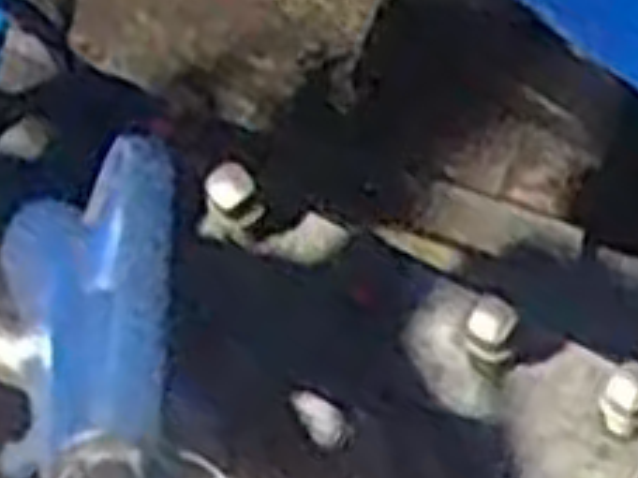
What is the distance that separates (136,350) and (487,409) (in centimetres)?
15.0

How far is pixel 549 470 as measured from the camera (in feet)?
1.496

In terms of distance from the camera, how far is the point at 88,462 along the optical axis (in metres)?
0.328

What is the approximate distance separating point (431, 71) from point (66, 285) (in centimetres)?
33.7

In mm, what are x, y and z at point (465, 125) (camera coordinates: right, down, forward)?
(58, -45, 696)

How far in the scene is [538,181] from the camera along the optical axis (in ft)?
2.319

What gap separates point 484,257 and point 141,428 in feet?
1.171

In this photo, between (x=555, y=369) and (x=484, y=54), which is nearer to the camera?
(x=555, y=369)

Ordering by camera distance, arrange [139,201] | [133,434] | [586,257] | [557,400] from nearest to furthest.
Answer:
[133,434] < [139,201] < [557,400] < [586,257]

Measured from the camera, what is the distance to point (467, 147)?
0.698 m

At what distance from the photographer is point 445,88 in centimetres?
69.4

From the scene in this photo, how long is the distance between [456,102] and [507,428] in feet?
0.839

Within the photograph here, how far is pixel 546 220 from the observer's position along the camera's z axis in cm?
69.0

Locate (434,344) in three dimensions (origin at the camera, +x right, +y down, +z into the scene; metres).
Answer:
(0.031, 0.028, 0.472)

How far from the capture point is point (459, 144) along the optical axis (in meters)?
0.696

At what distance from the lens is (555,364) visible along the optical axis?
46.5 centimetres

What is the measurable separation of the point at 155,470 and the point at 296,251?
16.3cm

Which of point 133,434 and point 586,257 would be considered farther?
point 586,257

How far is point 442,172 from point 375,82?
4.4 cm

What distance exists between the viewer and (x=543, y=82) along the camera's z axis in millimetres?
707

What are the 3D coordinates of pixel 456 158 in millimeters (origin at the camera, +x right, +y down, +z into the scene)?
(54, -32, 696)

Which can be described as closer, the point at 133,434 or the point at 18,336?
the point at 133,434

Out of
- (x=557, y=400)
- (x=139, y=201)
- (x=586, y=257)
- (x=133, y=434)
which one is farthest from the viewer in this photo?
(x=586, y=257)
